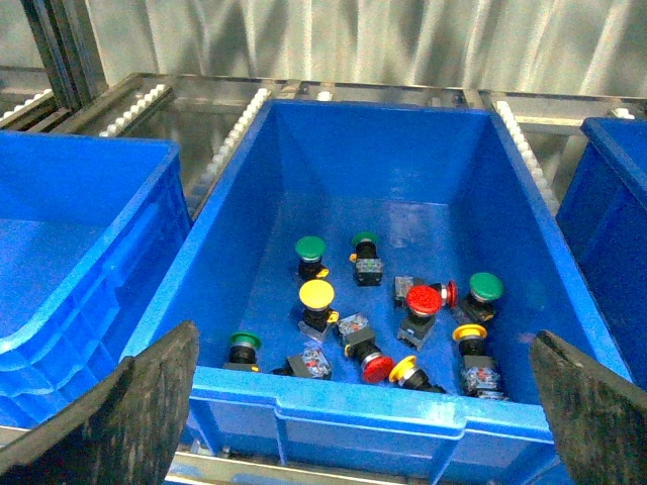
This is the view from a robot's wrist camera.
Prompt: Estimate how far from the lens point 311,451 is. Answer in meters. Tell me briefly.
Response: In camera coordinates, point 311,451 has a depth of 0.344 meters.

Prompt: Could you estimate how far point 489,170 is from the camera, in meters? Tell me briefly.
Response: In this image, the depth of point 489,170 is roughly 0.554 meters.

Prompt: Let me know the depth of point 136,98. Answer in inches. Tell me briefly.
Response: Point 136,98 is at a depth of 37.6 inches.

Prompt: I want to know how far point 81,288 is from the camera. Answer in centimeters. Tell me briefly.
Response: In this image, the depth of point 81,288 is roughly 34.2 centimeters.

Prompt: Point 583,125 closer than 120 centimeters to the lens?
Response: yes

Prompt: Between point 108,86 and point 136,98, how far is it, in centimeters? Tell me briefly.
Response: Straight-line distance, point 136,98 to point 108,86: 10.0 centimeters.

